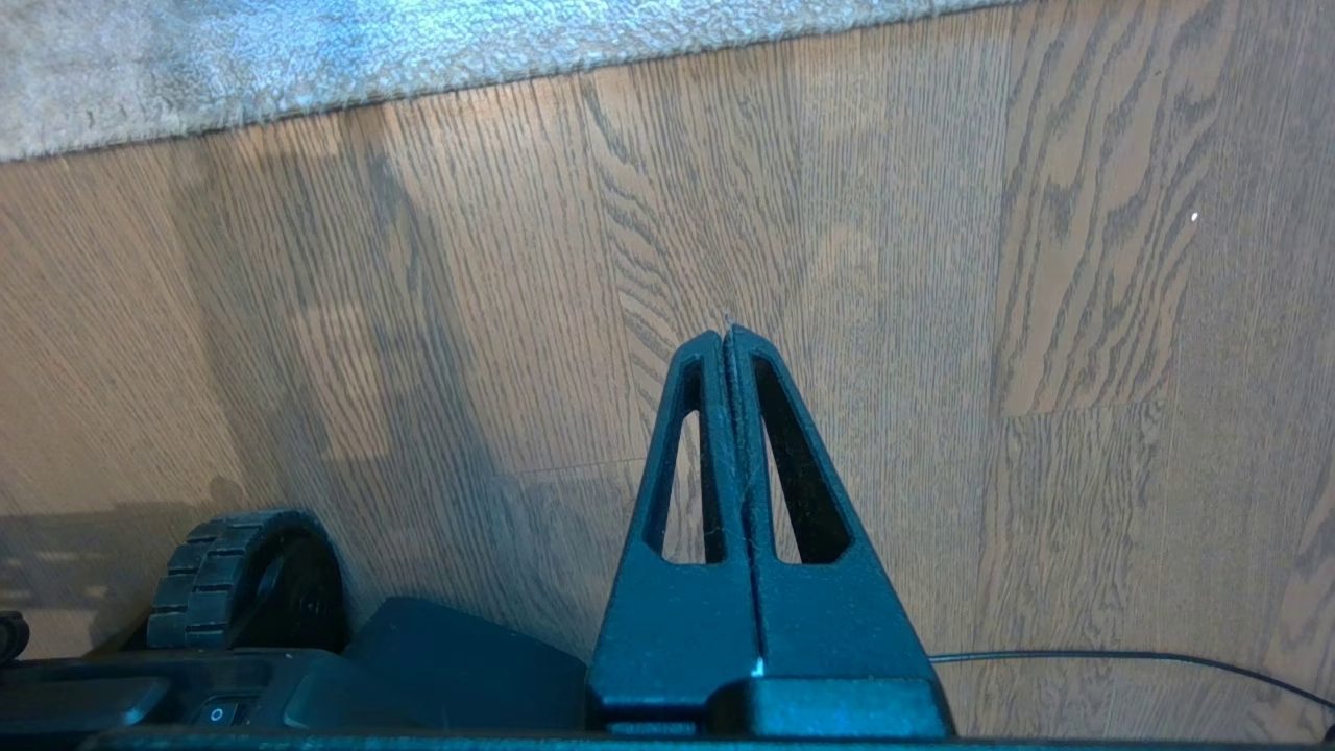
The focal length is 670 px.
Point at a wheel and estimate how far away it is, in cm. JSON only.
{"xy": [247, 592], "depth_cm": 43.8}
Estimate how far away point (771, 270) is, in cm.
44.2
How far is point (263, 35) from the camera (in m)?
0.385
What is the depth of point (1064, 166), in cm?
41.0
